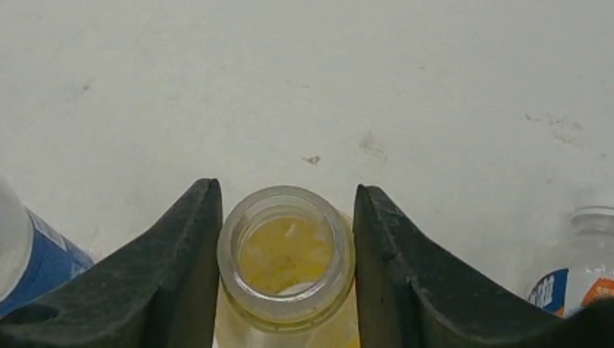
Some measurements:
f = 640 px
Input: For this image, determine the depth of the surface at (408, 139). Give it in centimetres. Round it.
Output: The depth is 40 cm.
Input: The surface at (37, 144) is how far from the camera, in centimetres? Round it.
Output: I'd estimate 40 cm.
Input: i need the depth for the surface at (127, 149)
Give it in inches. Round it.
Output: Its depth is about 16 in.
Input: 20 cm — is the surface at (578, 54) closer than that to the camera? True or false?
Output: false
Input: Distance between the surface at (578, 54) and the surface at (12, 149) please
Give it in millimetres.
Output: It comes to 375 mm.
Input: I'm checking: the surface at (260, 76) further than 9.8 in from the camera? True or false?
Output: true
